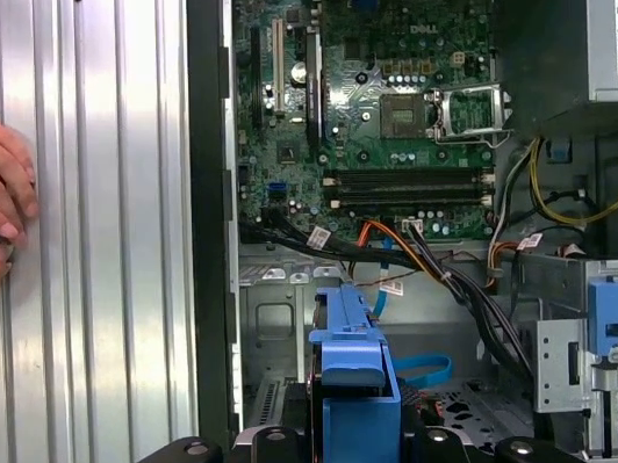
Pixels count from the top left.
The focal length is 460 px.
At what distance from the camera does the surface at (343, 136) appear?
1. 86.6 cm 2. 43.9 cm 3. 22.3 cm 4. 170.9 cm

2. 43.9 cm

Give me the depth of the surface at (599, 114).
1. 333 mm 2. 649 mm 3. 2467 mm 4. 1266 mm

1. 333 mm

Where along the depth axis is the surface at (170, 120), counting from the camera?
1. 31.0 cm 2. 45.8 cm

2. 45.8 cm

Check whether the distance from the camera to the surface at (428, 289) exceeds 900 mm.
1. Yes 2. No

2. No

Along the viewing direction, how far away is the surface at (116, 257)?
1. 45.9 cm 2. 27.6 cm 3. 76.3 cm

1. 45.9 cm

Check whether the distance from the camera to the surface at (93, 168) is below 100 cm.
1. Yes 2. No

1. Yes

